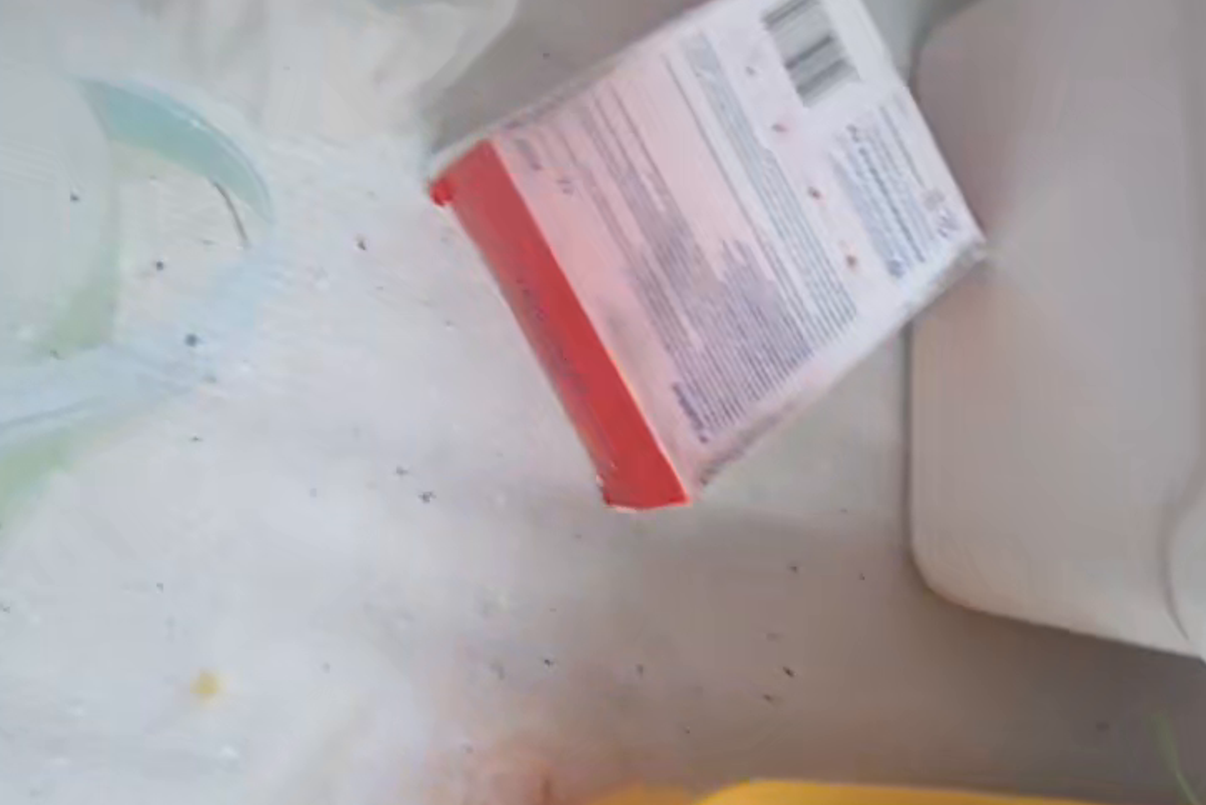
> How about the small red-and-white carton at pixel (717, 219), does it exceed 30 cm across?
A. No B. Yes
A.
